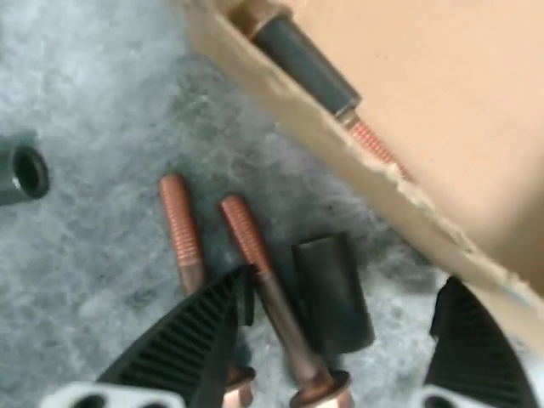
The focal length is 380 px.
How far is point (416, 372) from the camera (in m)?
0.128
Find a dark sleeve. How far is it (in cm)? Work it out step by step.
Location: (331, 294)
Edge pixels: (317, 236), (345, 352)
Span in the image = √((345 - 317)² + (352 - 236)²) = 119 px
Actual span ≈ 3.6 cm
Depth = focal length × actual span / span in the image = 380 × 3.6 / 119 = 11.5 cm
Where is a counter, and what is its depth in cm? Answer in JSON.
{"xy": [76, 77], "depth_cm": 13.5}
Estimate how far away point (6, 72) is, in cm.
13.4
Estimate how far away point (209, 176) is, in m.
0.133
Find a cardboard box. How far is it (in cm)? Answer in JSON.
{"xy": [450, 77], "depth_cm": 13.6}
